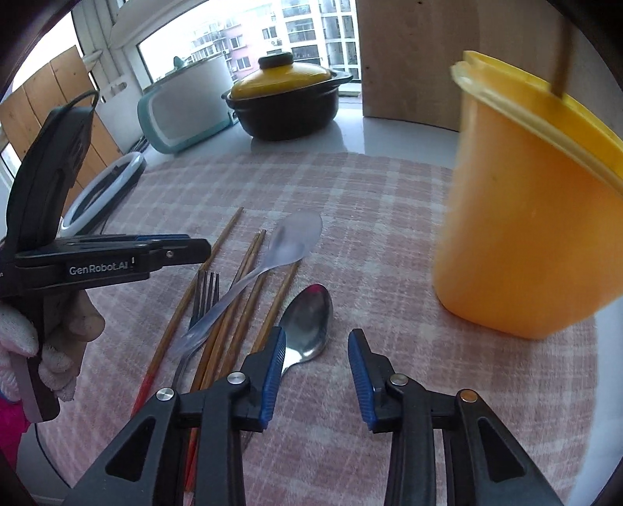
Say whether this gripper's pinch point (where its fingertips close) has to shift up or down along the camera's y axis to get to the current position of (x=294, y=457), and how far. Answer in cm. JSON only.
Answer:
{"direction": "down", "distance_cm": 7.5}

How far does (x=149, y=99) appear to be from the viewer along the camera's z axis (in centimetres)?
24.1

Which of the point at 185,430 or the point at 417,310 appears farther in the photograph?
the point at 417,310

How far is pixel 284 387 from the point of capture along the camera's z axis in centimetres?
13.6

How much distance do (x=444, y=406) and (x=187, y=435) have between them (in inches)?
3.62

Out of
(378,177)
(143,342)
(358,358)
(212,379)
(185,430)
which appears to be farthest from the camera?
(378,177)

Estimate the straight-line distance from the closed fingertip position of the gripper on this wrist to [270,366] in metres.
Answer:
0.045

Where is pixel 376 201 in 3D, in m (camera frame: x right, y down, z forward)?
(0.057, -0.062, 0.205)

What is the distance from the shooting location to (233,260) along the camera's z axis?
0.194 metres

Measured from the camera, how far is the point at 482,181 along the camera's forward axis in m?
0.069

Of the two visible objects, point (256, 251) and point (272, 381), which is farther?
point (256, 251)

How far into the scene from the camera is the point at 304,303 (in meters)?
0.149

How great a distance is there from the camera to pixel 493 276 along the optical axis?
3.60 inches

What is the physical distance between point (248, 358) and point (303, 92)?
0.280 m

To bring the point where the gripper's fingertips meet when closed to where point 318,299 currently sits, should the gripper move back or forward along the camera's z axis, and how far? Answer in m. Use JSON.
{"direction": "forward", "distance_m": 0.019}

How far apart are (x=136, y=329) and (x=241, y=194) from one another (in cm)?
17.4

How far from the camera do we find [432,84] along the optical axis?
231 millimetres

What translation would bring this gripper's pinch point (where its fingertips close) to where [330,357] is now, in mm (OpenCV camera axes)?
(10, 18, 13)

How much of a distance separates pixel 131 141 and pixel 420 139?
2.344 feet

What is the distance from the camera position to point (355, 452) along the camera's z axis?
0.356 ft

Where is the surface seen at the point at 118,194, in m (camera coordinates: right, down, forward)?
(-0.340, -0.132, 0.300)

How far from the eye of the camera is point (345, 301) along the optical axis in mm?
161

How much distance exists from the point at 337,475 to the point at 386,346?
8.7cm

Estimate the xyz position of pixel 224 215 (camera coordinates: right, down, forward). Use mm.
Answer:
(-90, -55, 227)

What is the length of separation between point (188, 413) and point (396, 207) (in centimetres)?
20.7

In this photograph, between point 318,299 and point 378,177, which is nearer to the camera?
point 318,299

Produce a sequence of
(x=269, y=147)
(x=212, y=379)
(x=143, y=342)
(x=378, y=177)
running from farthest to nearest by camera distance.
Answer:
(x=269, y=147) > (x=378, y=177) > (x=143, y=342) > (x=212, y=379)
